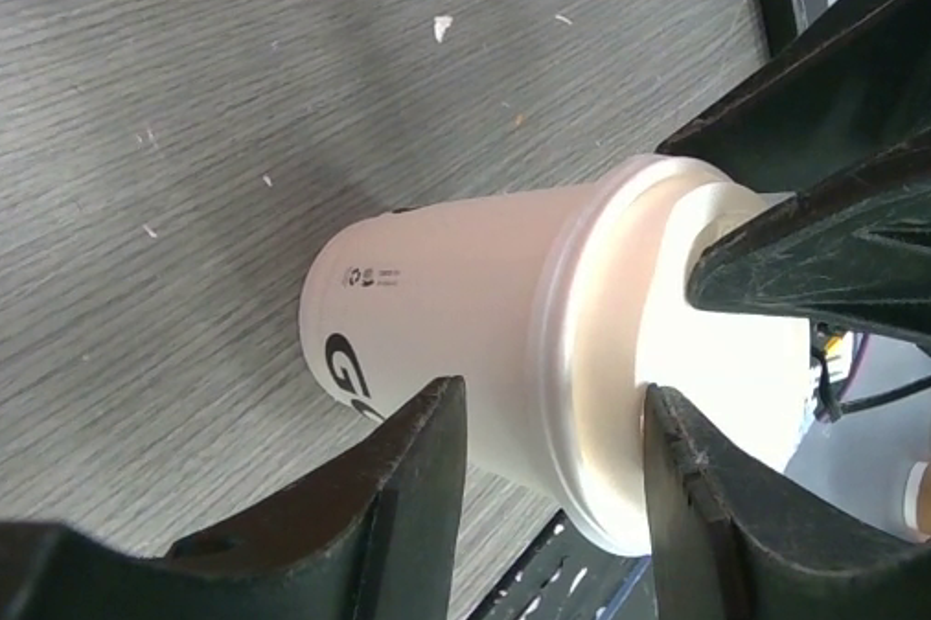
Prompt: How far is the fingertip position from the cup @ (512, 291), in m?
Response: 0.024 m

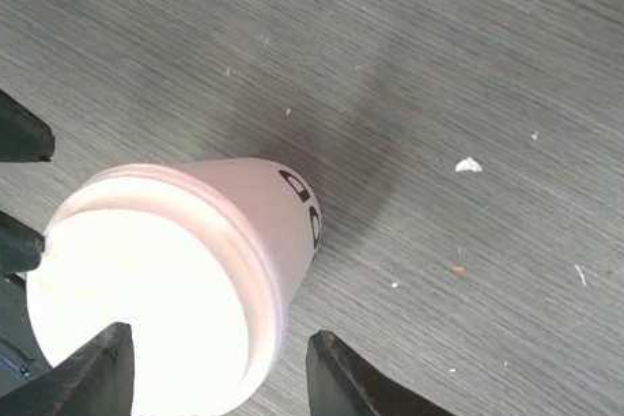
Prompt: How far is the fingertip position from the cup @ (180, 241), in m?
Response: 0.036 m

